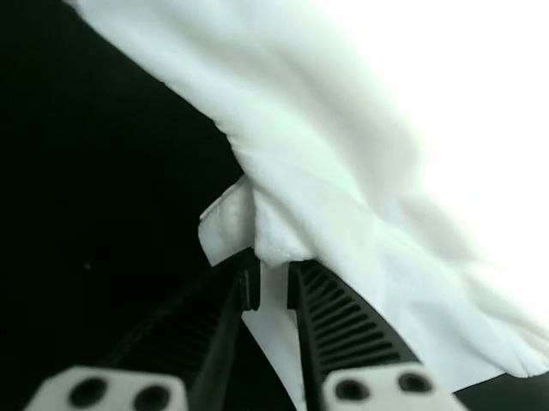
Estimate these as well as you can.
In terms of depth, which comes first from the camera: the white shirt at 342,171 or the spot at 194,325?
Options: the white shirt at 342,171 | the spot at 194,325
the spot at 194,325
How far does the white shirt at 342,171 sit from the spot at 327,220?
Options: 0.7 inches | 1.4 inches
0.7 inches
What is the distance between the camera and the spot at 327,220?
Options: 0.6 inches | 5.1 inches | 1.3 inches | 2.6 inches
5.1 inches
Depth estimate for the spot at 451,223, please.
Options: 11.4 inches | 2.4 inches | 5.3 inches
5.3 inches
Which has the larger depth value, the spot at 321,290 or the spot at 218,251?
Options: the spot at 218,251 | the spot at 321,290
the spot at 218,251
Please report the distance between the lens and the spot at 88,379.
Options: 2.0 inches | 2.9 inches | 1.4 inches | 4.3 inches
2.9 inches
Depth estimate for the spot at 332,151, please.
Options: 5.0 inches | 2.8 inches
5.0 inches
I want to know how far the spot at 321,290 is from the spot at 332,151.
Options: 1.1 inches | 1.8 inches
1.8 inches
